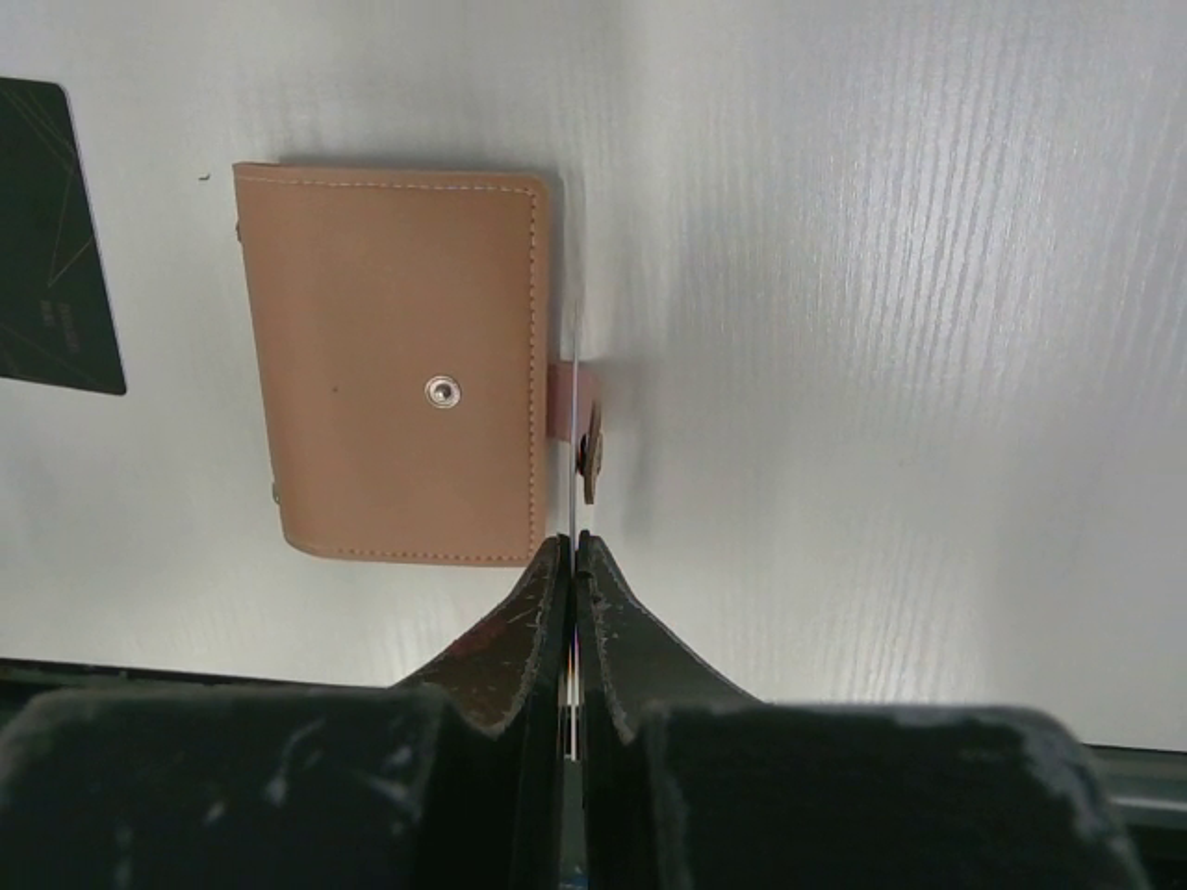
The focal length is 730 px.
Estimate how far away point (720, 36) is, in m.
0.15
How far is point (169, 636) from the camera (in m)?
0.26
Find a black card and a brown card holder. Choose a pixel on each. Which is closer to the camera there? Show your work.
Black card: at (56, 314), depth: about 21.1 cm
Brown card holder: at (397, 286), depth: about 17.2 cm
Comparison: 17.2 < 21.1
Closer: brown card holder
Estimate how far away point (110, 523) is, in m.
0.24
